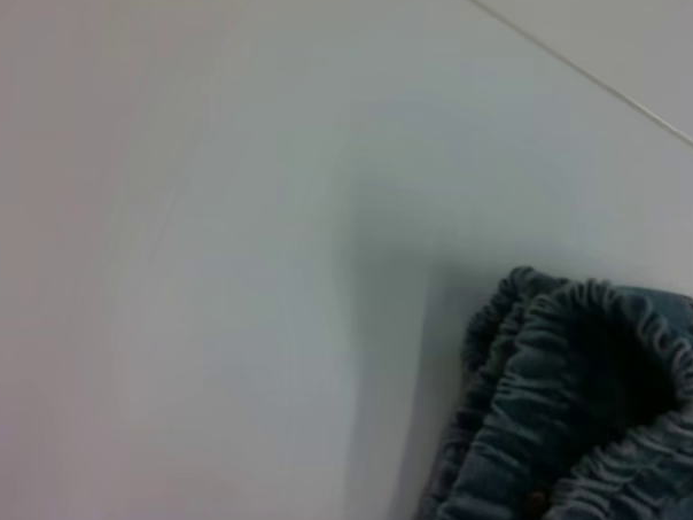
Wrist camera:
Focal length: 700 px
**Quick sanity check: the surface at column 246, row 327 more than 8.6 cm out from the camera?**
yes

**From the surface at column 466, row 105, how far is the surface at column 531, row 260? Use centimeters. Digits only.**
6.8

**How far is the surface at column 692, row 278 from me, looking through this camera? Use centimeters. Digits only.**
31.6

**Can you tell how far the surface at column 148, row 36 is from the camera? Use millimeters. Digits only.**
214

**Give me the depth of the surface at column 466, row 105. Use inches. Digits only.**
11.0

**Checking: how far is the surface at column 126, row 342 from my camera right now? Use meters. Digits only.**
0.174

